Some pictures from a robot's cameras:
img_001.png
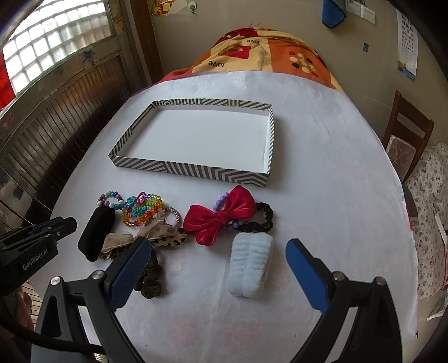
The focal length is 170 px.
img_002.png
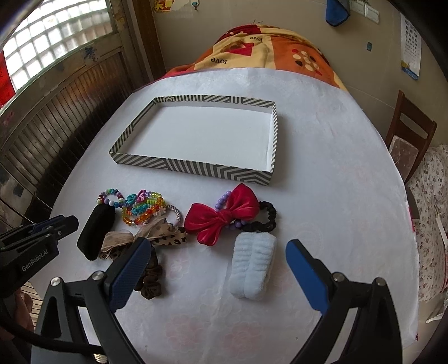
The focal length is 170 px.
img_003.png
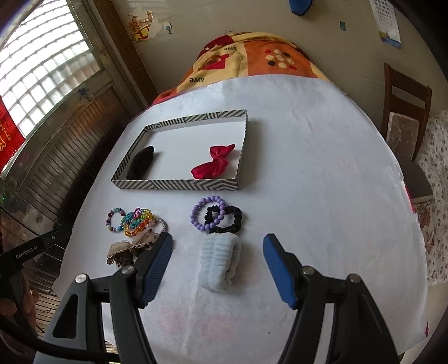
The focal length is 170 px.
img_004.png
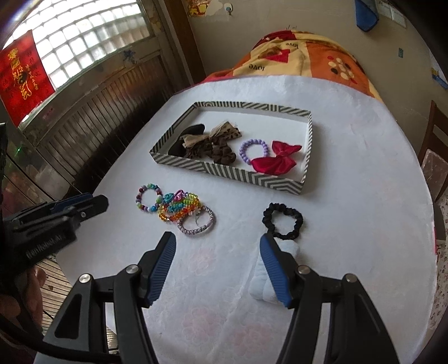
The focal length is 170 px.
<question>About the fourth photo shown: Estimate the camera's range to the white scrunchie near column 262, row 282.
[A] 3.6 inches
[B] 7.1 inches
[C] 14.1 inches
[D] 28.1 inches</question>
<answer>B</answer>
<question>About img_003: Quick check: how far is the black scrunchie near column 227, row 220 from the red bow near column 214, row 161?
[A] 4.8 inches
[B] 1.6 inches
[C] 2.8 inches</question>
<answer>A</answer>
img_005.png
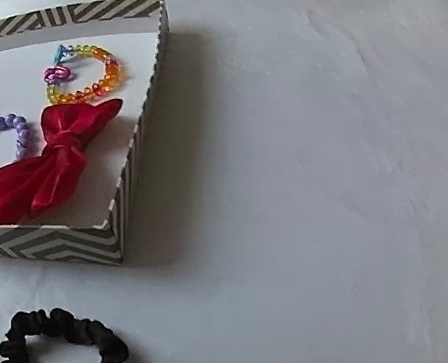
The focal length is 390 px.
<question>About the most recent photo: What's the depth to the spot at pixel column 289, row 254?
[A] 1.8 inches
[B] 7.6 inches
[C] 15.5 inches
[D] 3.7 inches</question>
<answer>B</answer>
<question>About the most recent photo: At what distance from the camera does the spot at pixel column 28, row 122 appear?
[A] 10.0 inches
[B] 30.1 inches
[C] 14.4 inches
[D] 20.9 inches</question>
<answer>A</answer>
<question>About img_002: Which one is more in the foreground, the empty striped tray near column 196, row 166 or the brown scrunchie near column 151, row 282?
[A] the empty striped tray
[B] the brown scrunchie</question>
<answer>B</answer>
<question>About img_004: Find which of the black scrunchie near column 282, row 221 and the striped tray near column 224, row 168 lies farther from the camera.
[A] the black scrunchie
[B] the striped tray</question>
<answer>B</answer>
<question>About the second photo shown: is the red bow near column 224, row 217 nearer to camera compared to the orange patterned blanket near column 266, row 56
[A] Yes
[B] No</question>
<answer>A</answer>
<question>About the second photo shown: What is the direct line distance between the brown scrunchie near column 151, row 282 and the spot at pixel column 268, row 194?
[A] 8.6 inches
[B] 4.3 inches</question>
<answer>A</answer>
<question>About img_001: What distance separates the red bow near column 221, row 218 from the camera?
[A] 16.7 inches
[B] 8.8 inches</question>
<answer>B</answer>
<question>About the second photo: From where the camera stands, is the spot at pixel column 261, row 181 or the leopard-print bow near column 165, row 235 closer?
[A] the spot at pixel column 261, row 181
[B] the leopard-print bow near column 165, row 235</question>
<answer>B</answer>
